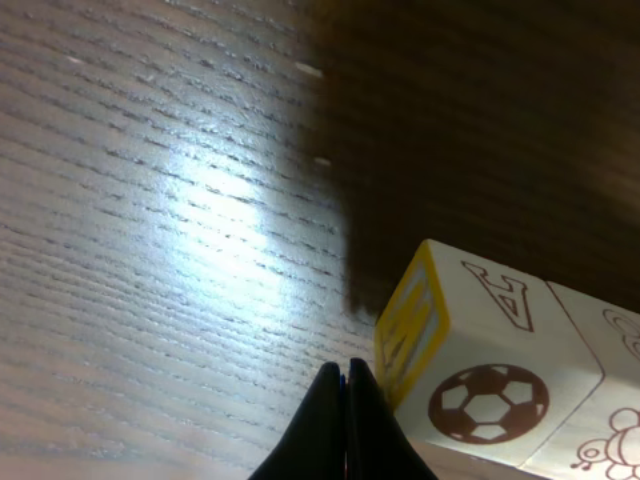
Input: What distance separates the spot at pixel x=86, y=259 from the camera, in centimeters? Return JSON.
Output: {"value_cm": 10.4}
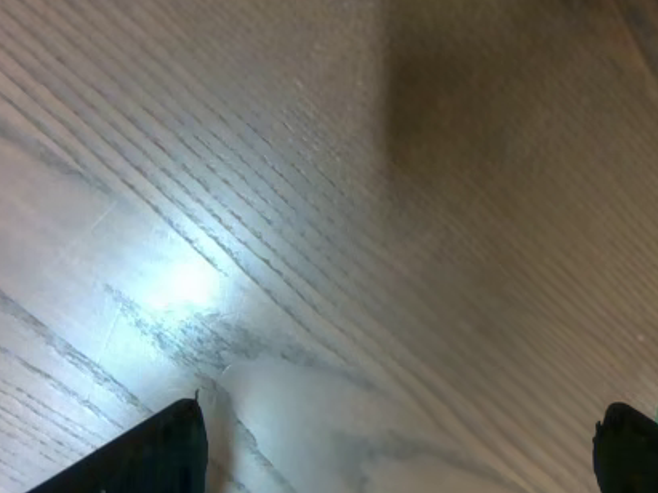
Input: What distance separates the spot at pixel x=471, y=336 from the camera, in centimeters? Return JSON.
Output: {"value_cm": 23.8}
